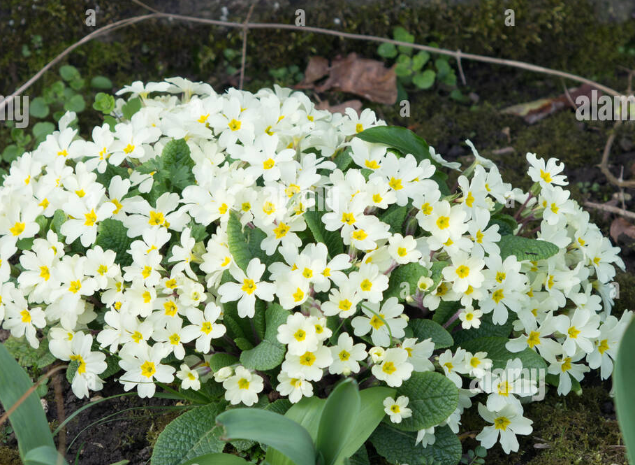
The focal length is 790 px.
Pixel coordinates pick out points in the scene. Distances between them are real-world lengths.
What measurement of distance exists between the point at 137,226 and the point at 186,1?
79.0 inches

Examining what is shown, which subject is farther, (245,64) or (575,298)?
(245,64)

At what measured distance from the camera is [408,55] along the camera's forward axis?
3.73 metres

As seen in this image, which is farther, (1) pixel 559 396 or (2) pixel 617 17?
(2) pixel 617 17

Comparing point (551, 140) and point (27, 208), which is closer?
point (27, 208)

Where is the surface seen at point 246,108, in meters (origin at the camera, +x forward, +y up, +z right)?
(2.32, 0.37, -0.21)

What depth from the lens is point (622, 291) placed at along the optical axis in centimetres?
273

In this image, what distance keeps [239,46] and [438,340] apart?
217 cm

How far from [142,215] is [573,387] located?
1317 millimetres

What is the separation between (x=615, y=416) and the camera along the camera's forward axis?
7.75ft

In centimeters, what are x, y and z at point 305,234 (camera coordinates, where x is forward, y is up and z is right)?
(213, -1, -3)

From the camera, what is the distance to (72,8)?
360 centimetres

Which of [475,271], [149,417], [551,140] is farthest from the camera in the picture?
[551,140]

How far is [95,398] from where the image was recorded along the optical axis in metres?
2.33

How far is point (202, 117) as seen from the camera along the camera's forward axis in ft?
7.39

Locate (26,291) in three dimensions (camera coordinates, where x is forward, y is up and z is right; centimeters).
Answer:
(208, -16, -78)

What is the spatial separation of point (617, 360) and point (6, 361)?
44.8 inches

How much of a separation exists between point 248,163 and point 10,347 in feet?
2.99

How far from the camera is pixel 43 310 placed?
2.10 m

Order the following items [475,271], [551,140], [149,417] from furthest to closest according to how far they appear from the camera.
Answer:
[551,140] > [149,417] > [475,271]

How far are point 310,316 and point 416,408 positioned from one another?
355mm

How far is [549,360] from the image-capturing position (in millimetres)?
2103

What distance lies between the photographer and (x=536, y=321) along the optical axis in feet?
6.84
